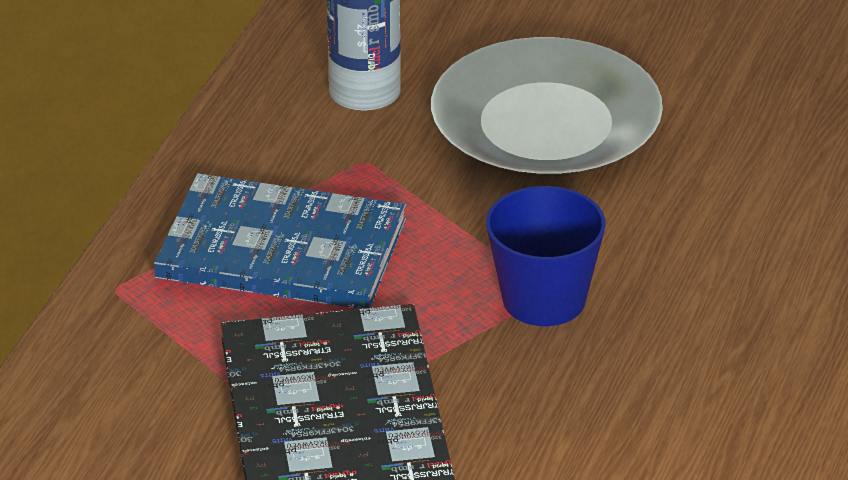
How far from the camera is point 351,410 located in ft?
9.349

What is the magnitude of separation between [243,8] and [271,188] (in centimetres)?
182.4

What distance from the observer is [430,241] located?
9.957 ft

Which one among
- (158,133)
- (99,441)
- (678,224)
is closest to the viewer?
(99,441)

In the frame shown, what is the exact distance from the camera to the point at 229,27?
15.864ft

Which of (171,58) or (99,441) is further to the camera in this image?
(171,58)

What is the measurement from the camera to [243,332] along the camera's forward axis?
9.585 feet

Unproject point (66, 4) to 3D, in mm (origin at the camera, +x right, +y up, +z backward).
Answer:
(-455, 300, -4877)

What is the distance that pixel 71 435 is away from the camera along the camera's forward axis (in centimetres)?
285.3

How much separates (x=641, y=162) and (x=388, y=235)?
0.771 ft

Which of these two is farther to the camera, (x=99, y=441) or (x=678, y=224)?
(x=678, y=224)

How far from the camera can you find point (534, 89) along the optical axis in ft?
10.463

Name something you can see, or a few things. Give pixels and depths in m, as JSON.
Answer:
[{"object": "plate", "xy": [546, 105], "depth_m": 3.171}]

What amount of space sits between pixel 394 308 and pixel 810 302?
0.324 meters

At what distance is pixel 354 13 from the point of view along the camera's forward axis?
311.4 centimetres

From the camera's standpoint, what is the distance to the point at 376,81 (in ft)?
10.360

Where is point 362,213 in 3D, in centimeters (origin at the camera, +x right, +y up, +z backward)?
(-4.9, 2.1, -303.9)

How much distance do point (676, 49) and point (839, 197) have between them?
0.239 metres
